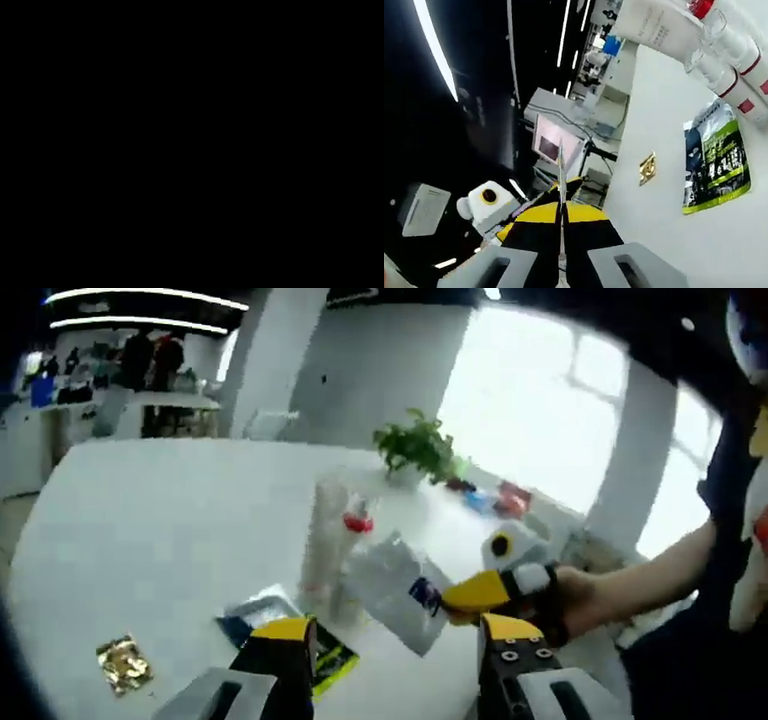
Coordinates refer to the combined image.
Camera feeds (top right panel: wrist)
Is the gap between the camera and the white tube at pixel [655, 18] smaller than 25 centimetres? Yes
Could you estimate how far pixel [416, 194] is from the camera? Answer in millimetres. 1645
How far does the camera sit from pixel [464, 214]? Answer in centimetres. 22.2
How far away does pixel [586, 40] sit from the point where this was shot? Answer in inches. 209.1
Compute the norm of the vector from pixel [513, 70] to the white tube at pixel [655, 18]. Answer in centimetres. 387.2
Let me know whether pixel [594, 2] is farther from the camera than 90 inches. Yes
